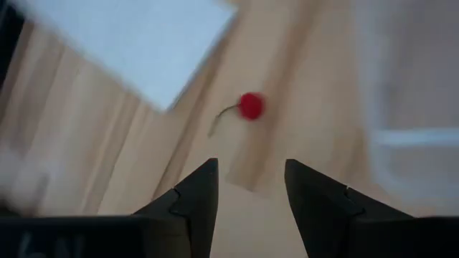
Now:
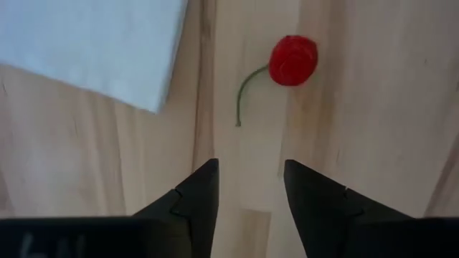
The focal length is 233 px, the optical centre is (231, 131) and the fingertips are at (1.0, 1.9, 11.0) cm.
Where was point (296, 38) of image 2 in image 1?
[255, 94]
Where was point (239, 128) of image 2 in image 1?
[210, 138]
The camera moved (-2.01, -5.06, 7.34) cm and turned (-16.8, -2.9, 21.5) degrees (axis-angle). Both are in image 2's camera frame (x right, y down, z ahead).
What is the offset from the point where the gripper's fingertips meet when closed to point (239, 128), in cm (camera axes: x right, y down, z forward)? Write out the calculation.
In image 1: (210, 138)
Lens distortion: small
Without the rotation = (210, 138) rotated by (16.8, 2.9, -21.5) degrees = (212, 75)
Disparity in y = 75 - 128 = -53 px
Pixels from centre = 75 - 131 = -56 px
Depth = (focal length × move down - pixels from centre × move ahead) / disparity = (233 × (-5.06) - (-56) × 7.34) / (-53) = (-1178.98 - (-411.04)) / (-53) = -767.94 / (-53) = 14.5 cm
Right of the camera = (x - centre x) × depth / focal length = (239 - 231) × 14.5 / 233 = 0.5 cm
Down from the camera = (y - centre y) × depth / focal length = (128 - 131) × 14.5 / 233 = -0.2 cm
Offset = (right, down, depth) - fingertips = (0.5, -0.2, 14.5) - (1.0, 1.9, 11.0) = (-0.5, -2.1, 3.5) cm
Between the fingers? no
